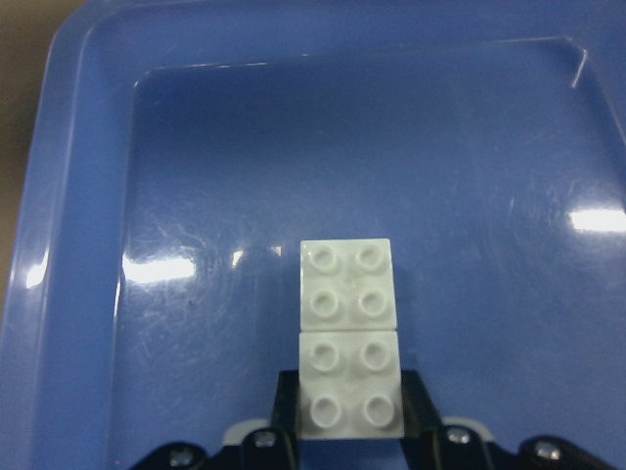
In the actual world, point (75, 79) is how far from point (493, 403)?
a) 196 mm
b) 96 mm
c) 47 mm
a)

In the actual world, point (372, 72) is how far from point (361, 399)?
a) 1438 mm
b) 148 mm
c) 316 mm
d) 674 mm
b)

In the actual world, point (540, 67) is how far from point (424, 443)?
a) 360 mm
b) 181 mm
b)

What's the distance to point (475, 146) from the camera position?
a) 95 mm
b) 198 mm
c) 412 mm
b)

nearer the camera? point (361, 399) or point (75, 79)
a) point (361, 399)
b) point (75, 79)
a)

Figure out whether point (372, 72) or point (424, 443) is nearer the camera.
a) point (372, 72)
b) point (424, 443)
b)

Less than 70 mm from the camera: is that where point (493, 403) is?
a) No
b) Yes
a)

